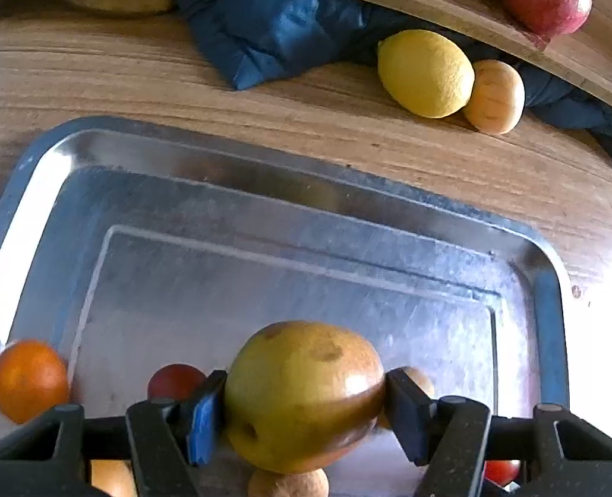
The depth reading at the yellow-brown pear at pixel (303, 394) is 12 centimeters.
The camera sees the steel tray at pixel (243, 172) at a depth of 20 centimeters.
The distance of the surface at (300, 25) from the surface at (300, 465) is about 23 centimeters.
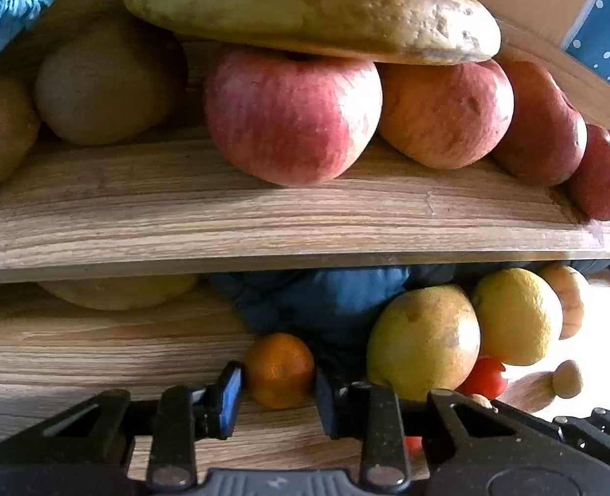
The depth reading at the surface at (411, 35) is 8 centimeters.
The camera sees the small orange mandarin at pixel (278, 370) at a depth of 14 centimeters.
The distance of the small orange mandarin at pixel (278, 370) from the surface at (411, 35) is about 12 centimeters.
